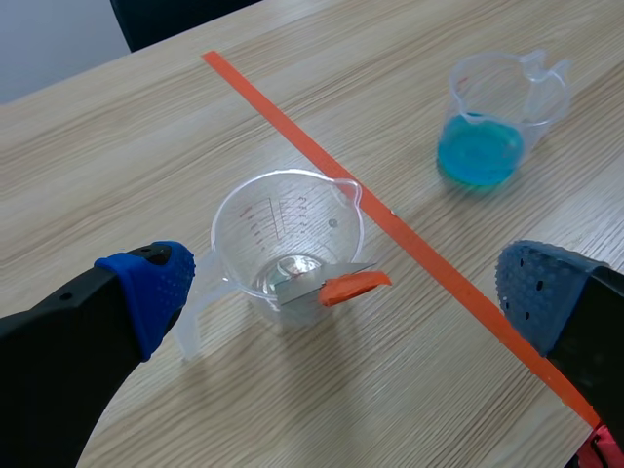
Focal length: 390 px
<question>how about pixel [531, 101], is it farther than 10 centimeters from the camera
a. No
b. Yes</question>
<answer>b.</answer>
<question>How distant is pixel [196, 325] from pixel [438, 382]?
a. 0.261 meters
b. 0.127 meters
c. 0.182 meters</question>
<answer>c.</answer>
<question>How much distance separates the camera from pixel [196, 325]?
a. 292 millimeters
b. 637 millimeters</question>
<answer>a.</answer>
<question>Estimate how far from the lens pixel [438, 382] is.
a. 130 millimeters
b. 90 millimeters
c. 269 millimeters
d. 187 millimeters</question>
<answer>c.</answer>
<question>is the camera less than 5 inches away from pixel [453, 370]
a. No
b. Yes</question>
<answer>a.</answer>
